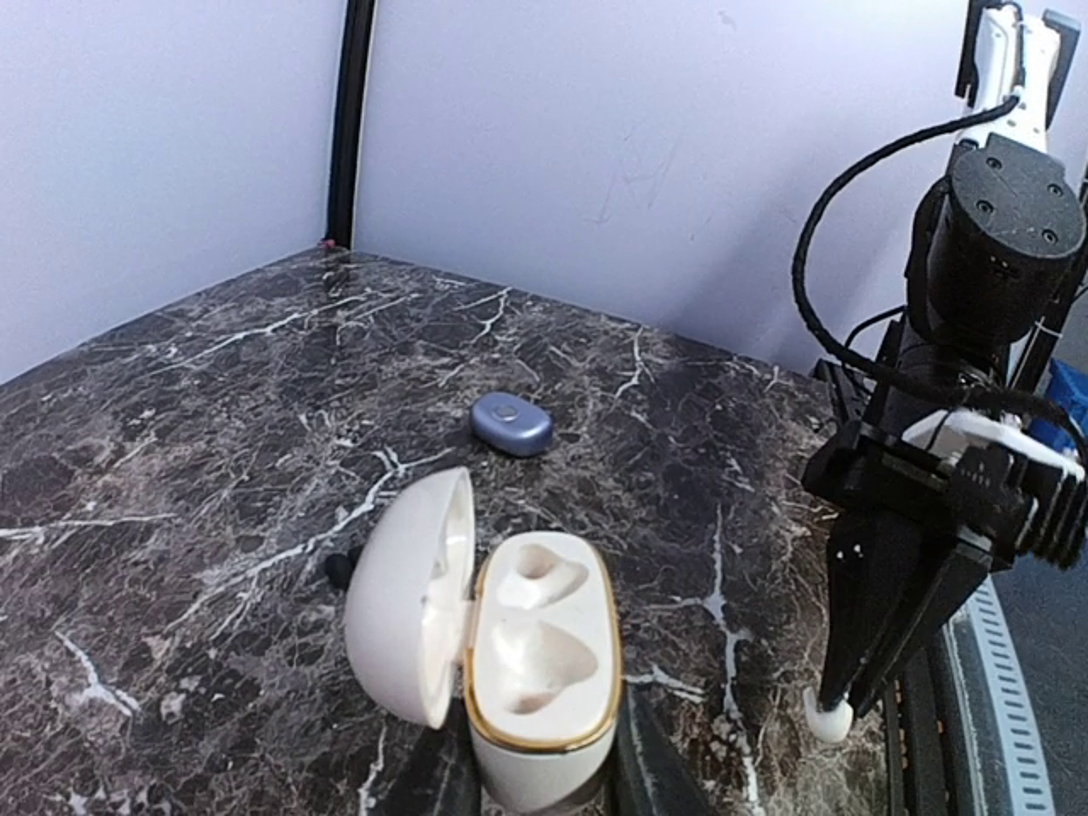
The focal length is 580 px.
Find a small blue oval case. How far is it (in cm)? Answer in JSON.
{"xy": [504, 420], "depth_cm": 41.2}
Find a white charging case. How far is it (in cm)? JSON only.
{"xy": [534, 645], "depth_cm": 8.4}
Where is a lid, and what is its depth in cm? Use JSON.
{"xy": [405, 612], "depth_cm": 7.0}
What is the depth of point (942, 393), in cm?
17.8
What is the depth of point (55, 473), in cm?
30.4
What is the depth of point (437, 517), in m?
0.086
